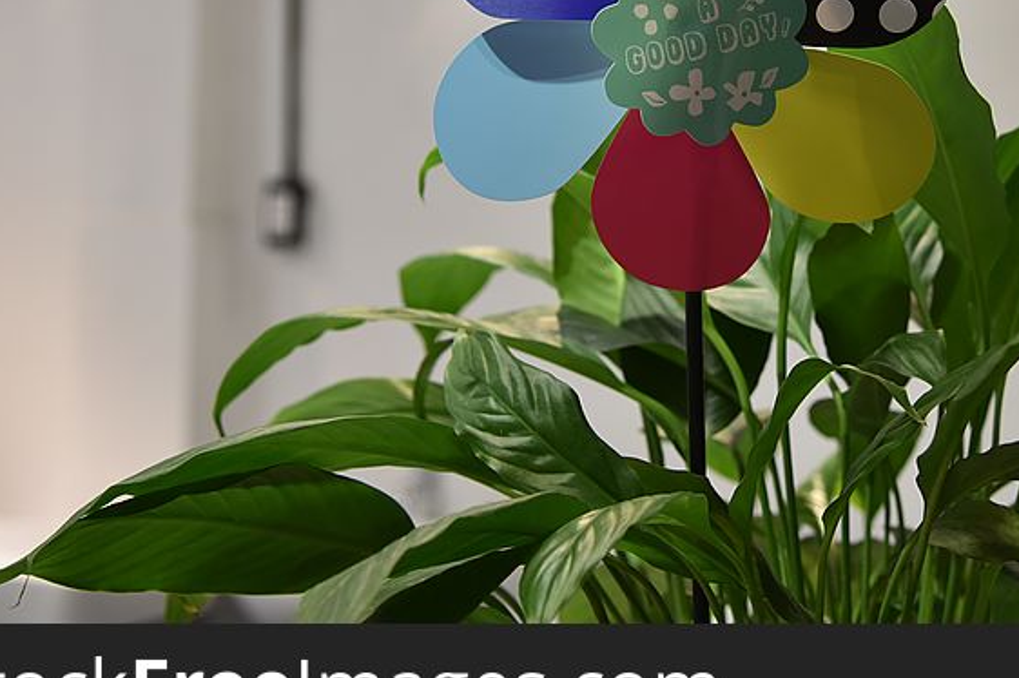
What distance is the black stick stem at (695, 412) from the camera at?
About 75cm

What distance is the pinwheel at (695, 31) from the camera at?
About 72cm

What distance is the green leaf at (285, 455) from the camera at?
About 73cm

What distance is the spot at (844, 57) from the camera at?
About 74cm

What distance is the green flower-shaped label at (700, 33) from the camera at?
About 72cm

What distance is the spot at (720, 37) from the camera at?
About 72cm

